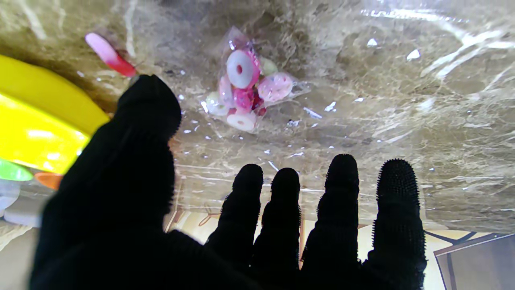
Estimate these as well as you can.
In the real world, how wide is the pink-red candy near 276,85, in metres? around 0.025 m
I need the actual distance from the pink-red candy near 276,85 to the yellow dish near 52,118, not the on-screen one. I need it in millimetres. around 135 mm
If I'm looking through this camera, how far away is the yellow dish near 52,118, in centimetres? around 12.5 cm
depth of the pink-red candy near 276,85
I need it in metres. around 0.147 m
